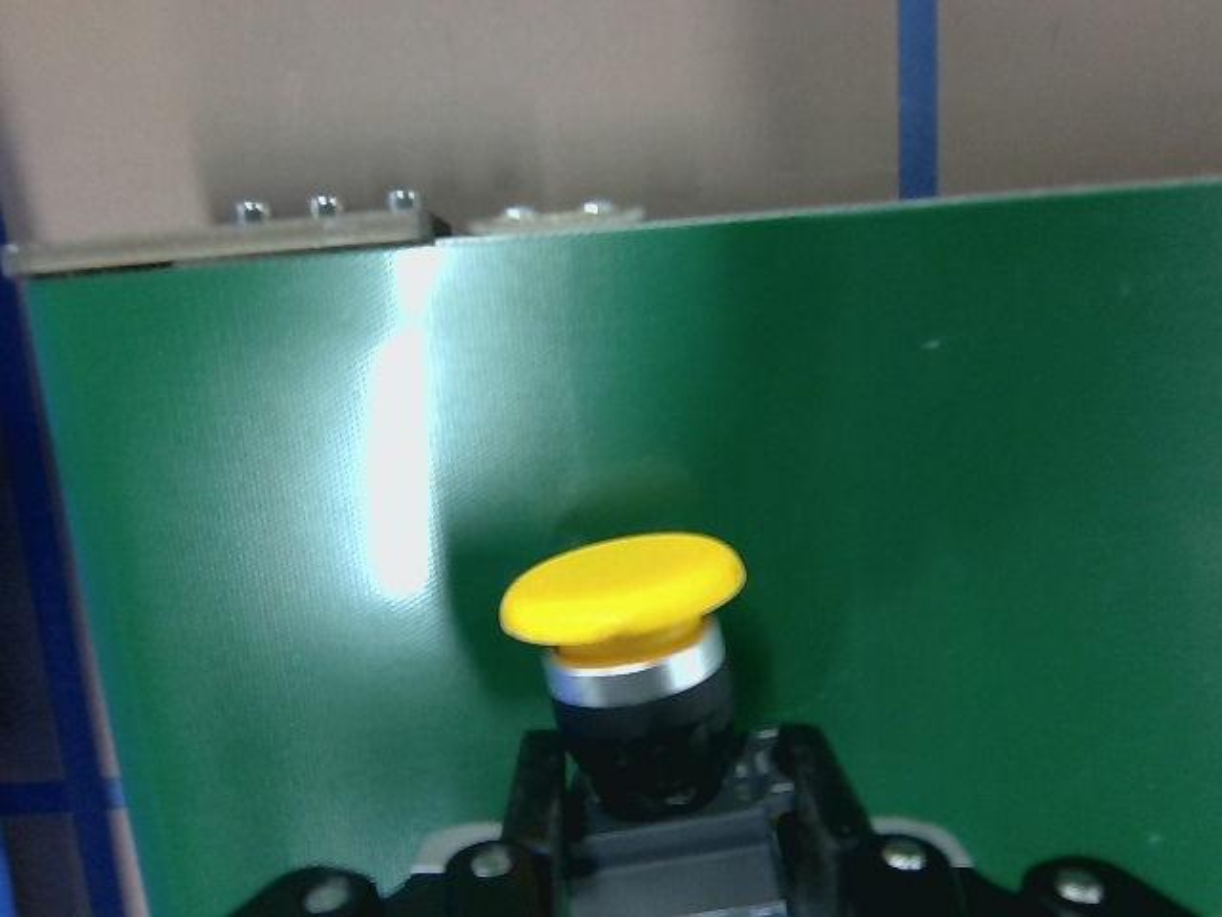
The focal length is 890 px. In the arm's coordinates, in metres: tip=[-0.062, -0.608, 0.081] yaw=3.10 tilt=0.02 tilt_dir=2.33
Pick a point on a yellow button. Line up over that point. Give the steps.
Yellow button: pixel (625, 600)
Going straight down, the gripper lands at: (684, 779)
Offset right in the picture ~ -0.011 m
Offset up in the picture ~ 0.038 m
Picture right, in the arm's axes = (cos(yaw), sin(yaw)) = (cos(3.10), sin(3.10)) = (-0.999, 0.042)
Picture up, in the arm's axes = (-sin(yaw), cos(yaw)) = (-0.042, -0.999)
Move = offset right * picture right + offset up * picture up = -0.011 * (-0.999, 0.042) + 0.038 * (-0.042, -0.999) = (0.009, -0.038) m
Goal = tip + move = (-0.062, -0.608) + (0.009, -0.038) = (-0.053, -0.646) m
Length of the move = sqrt(0.009**2 + (-0.038)**2) = 0.039 m
Already lined up (within 0.02 m)? 0.039 >= 0.02, so no
